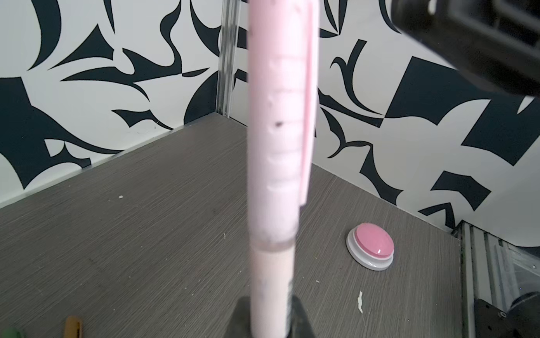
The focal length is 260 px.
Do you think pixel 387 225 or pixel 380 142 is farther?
pixel 380 142

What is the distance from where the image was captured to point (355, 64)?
24.01 inches

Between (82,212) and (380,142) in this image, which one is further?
(380,142)

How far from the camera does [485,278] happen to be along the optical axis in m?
0.505

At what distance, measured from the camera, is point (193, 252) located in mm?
432

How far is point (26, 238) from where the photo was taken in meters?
0.396

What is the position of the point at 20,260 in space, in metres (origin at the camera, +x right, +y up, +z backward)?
(-0.356, -0.122, -0.369)

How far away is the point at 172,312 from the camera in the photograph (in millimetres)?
358

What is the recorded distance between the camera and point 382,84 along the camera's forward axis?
1.964ft

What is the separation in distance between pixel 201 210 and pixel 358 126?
1.413ft

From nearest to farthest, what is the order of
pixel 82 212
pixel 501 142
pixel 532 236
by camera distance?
pixel 82 212, pixel 501 142, pixel 532 236

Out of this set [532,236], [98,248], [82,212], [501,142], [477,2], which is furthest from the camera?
[532,236]

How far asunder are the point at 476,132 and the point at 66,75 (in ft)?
2.639

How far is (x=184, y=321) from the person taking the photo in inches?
13.86

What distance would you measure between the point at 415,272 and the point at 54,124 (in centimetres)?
71.9

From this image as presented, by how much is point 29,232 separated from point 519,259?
921 mm

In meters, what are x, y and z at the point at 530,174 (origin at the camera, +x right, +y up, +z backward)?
(0.518, -0.011, -0.525)

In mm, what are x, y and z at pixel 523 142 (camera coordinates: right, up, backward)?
(491, 47, -510)

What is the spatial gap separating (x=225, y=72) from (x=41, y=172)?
1.688 ft

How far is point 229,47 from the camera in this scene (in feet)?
2.492

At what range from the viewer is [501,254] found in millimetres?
562

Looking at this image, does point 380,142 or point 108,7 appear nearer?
point 108,7

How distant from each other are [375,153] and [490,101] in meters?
0.239
